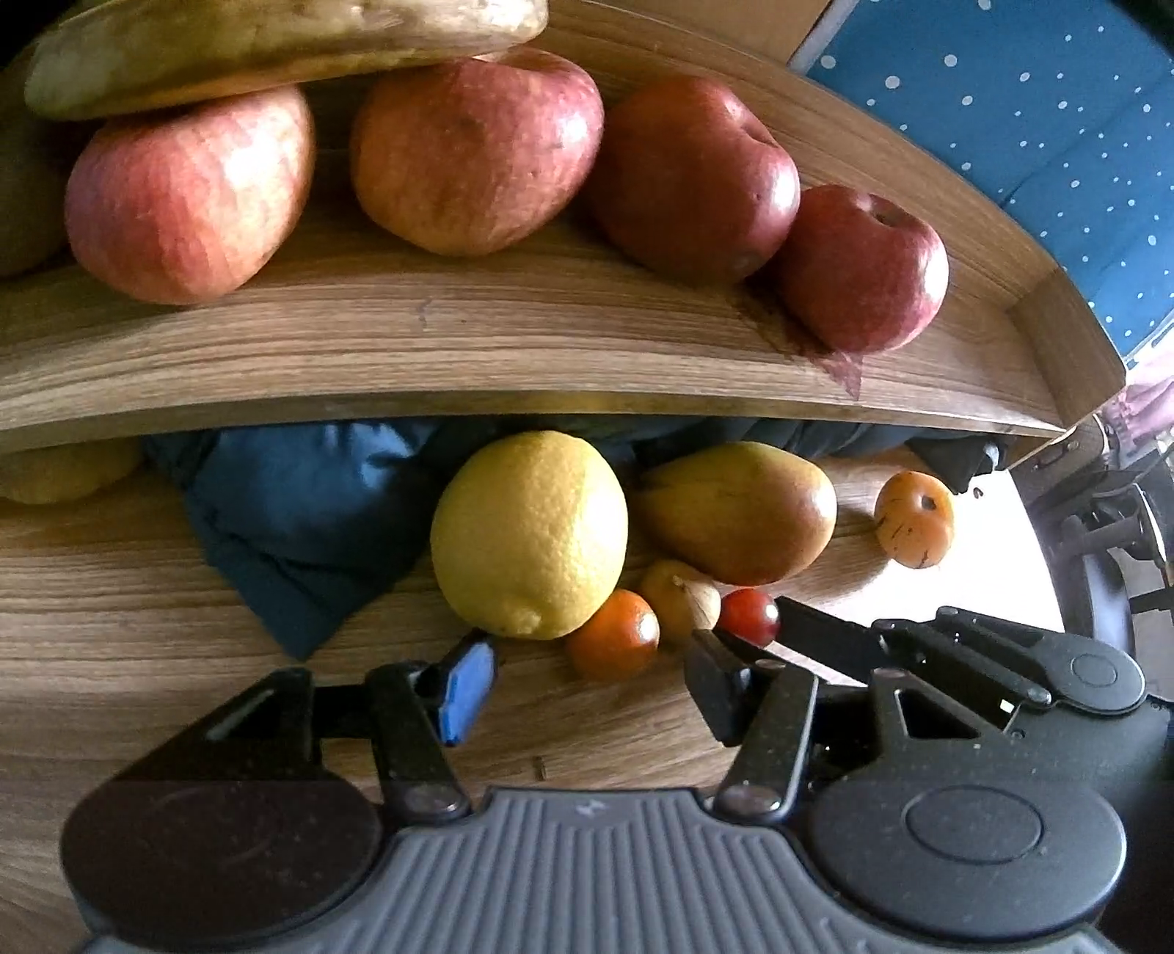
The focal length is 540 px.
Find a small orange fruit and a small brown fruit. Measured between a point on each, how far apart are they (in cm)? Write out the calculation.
Small orange fruit: at (613, 647), depth ≈ 15.1 cm
Small brown fruit: at (682, 597), depth ≈ 16.7 cm
Difference across the image ≈ 2.5 cm
Depth difference = 16.7 − 15.1 = 1.6 cm
Distance = √(difference across the image² + depth difference²) = √(2.5² + 1.6²) = 3.0 cm
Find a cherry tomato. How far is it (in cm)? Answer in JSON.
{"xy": [748, 610], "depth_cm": 17.6}
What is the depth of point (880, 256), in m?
0.139
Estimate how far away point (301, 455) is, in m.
0.119
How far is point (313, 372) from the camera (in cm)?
10.9
